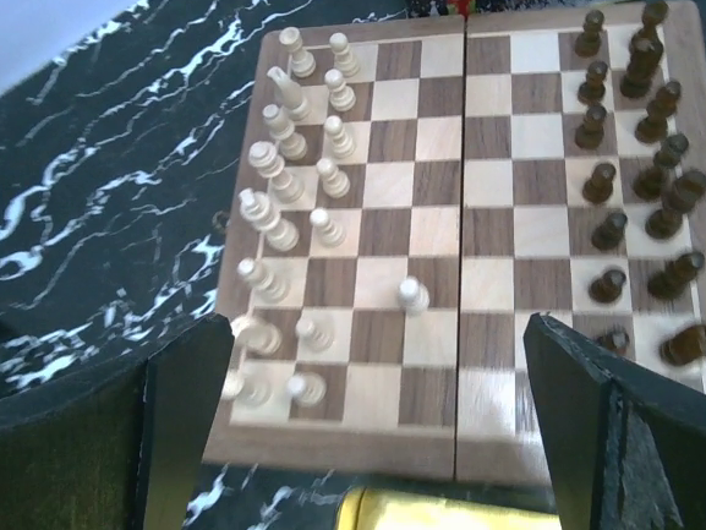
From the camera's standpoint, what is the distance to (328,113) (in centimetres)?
34.6

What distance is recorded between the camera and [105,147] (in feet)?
1.37

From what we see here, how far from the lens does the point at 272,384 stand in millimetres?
294

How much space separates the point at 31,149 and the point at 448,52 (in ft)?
1.09

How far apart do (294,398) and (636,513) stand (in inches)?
7.88

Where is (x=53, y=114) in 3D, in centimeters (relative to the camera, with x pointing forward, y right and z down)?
(44.5, -23.8, -12.1)

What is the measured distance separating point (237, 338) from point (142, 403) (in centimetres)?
17.5

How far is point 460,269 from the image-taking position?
28.8 cm

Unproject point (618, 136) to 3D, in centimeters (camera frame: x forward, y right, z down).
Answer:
(29.2, 15.3, -7.4)

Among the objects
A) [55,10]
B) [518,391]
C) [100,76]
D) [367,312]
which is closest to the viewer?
[518,391]

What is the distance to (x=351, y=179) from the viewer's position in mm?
325

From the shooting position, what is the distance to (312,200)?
32.7 centimetres

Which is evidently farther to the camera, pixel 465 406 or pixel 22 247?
pixel 22 247

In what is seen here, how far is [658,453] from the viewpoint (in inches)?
2.78

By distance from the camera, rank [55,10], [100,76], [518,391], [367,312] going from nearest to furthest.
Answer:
[518,391] → [367,312] → [100,76] → [55,10]

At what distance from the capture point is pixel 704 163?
27.3 centimetres

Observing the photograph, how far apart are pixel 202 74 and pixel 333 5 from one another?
11.4cm

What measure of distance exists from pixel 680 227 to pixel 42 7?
1.768 feet

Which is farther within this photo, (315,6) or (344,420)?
(315,6)

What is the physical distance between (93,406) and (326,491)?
0.755ft

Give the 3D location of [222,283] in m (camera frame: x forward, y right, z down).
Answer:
(0.324, -0.077, 0.011)

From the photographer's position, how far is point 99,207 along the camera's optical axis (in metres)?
0.40
